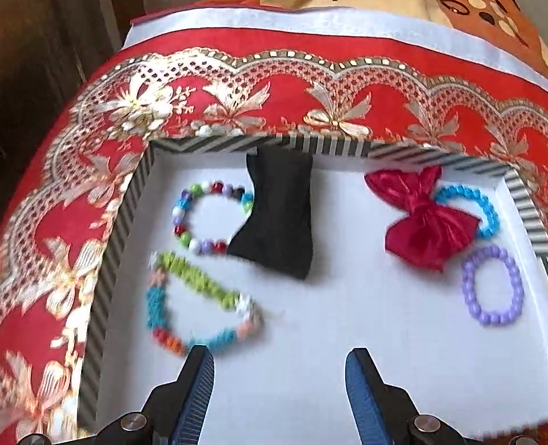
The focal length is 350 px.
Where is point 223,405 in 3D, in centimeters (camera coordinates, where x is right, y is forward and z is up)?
(-3.0, 18.5, -10.6)

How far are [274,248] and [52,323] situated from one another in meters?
0.172

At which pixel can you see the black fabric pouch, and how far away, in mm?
[280,217], 230 mm

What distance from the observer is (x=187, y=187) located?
0.285m

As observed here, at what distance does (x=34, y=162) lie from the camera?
319 mm

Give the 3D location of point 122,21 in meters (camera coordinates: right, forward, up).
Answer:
(-0.315, 0.610, 0.436)

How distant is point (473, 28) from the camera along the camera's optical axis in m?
0.393

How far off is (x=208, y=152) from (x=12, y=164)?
35.5 cm

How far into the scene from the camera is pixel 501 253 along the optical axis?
24.9 cm

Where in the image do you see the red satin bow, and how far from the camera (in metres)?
(426,226), 0.246 metres

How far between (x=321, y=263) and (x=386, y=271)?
4.8 cm

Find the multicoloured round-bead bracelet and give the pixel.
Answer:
(206,216)

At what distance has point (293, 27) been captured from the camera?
391 mm

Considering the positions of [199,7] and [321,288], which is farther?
[199,7]

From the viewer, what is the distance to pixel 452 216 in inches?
9.55

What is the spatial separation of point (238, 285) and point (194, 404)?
147 mm

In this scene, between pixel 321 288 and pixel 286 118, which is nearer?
pixel 321 288

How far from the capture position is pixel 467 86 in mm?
368

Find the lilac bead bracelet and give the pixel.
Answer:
(492, 284)

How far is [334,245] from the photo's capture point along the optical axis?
25.5cm

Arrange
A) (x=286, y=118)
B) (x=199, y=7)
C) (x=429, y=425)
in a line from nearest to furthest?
(x=429, y=425), (x=286, y=118), (x=199, y=7)
